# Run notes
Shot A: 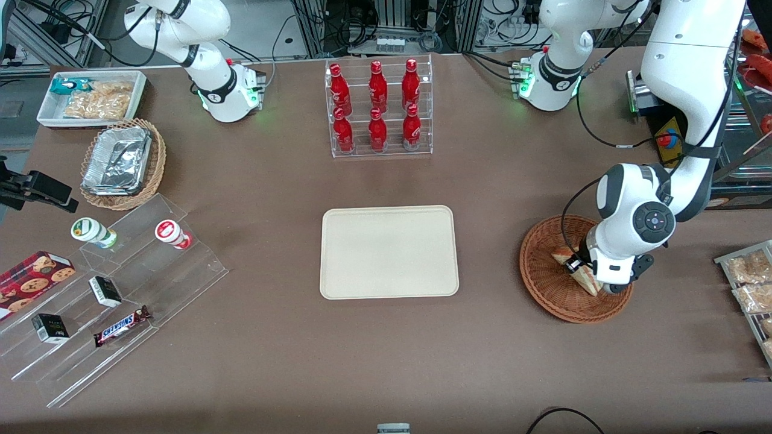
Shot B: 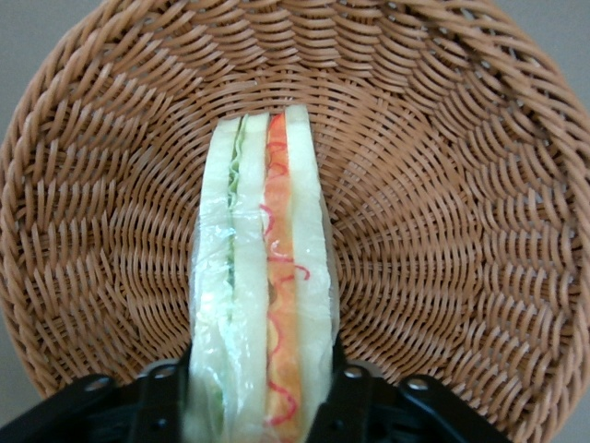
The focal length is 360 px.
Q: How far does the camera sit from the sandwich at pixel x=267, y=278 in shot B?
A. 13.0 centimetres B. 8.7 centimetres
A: A.
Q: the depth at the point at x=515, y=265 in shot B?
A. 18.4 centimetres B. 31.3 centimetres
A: A.
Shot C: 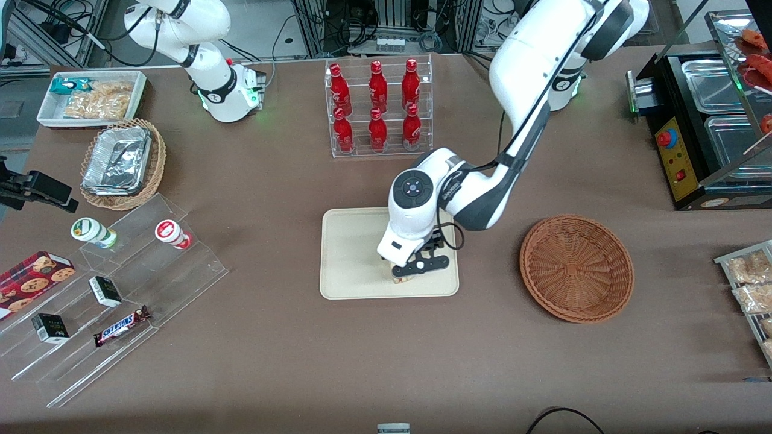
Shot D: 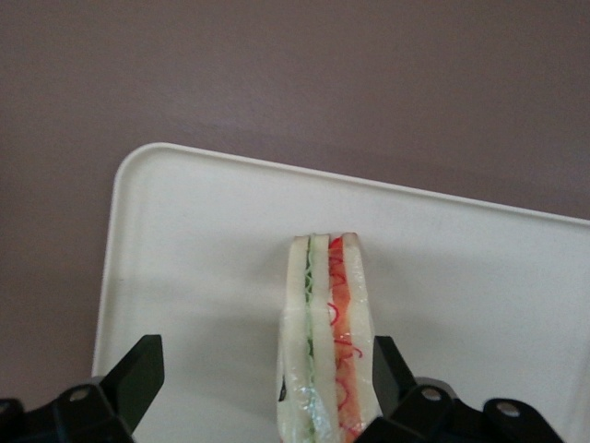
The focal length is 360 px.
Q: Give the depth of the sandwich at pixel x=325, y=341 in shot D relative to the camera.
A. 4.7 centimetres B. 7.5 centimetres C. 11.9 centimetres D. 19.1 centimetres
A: D.
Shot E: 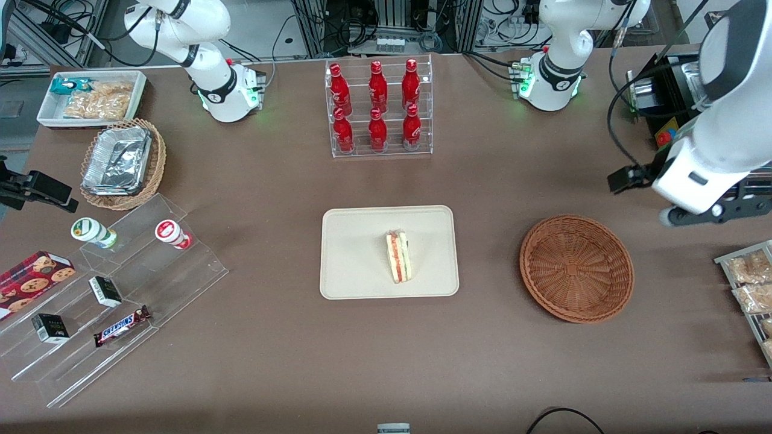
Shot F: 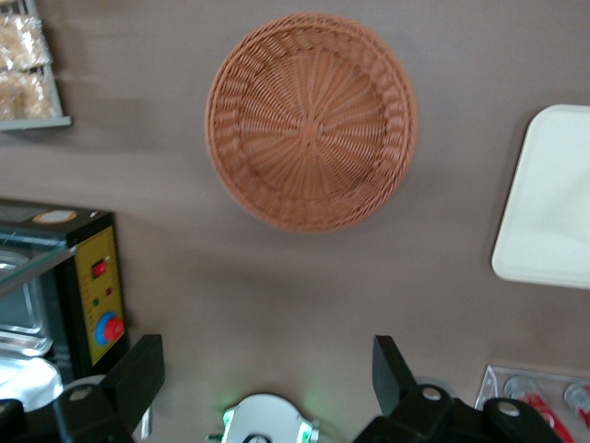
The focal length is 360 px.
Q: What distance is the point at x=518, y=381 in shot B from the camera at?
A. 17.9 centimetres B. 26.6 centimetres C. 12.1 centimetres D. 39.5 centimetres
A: A.
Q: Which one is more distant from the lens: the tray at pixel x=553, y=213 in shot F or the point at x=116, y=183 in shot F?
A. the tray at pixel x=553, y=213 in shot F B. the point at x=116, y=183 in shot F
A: B.
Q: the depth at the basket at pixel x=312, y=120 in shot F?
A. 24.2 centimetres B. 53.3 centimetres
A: B.
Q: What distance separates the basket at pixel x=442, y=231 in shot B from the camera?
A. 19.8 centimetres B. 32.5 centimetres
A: A.
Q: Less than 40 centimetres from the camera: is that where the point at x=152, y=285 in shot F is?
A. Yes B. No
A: B.
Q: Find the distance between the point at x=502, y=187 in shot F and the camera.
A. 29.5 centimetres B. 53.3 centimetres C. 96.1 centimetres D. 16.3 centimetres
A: B.
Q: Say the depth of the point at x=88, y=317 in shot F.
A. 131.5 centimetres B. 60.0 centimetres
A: B.
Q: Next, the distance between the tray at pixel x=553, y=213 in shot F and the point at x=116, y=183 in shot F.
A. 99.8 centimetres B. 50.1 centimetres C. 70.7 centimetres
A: C.
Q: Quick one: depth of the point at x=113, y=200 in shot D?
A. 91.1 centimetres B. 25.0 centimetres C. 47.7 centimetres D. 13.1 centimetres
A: B.
